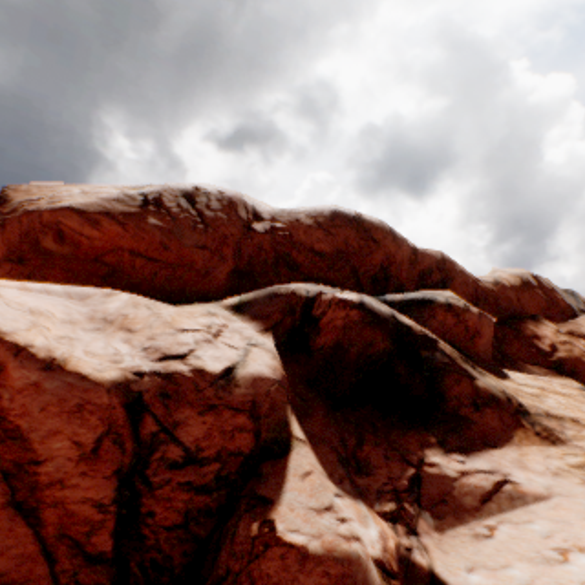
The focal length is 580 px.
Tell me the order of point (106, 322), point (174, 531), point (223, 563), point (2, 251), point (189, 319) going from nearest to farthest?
1. point (223, 563)
2. point (174, 531)
3. point (106, 322)
4. point (189, 319)
5. point (2, 251)

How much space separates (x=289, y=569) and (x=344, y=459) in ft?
15.0

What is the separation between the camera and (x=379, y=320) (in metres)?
20.9

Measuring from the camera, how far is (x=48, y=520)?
13.8 meters

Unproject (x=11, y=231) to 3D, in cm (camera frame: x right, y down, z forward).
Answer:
(-1144, -229, 2490)

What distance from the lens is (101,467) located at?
1436 centimetres

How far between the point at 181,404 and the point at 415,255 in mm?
16245

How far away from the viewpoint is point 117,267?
24.4m

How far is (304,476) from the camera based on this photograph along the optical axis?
14.9m

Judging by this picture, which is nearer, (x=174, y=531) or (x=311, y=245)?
(x=174, y=531)

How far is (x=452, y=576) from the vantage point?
13.6 m

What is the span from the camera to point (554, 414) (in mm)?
21114

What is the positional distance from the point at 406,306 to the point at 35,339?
562 inches

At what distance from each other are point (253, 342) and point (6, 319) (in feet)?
24.5

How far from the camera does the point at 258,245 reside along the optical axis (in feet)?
85.7

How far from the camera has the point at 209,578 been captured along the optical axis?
13.7 m

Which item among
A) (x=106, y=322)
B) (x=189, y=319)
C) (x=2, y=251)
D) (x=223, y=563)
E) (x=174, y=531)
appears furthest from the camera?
(x=2, y=251)

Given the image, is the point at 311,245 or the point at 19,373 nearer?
the point at 19,373

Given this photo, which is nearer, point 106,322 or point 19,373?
point 19,373

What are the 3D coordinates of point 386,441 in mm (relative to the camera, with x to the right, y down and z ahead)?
(2975, 4728, 17864)

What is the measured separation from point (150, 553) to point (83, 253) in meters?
13.5

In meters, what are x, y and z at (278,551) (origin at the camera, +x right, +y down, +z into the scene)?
(-0.32, 6.00, 12.72)

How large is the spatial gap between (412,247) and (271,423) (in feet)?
49.0
